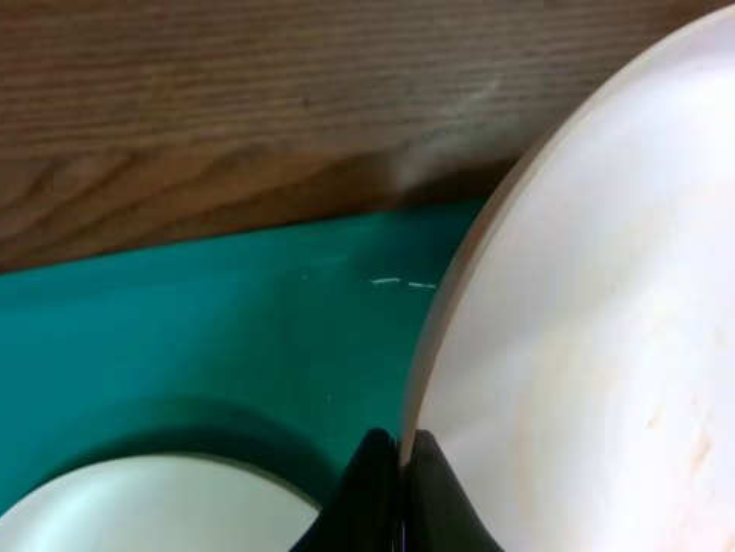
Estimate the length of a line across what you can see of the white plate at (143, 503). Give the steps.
Actual size ≈ 12.1 cm
Edge pixels: (17, 503), (310, 503)
Size in pixels = 310 - 17 = 293 px
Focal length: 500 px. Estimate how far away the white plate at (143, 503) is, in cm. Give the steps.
Distance = focal length × actual size / size in pixels = 500 × 12.1 / 293 = 20.6 cm
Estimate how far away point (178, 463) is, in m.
0.214
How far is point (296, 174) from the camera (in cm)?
20.7
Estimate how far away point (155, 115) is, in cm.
20.2
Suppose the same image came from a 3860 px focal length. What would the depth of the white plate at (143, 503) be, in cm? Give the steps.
Distance = focal length × actual size / size in pixels = 3860 × 12.1 / 293 = 159.4 cm
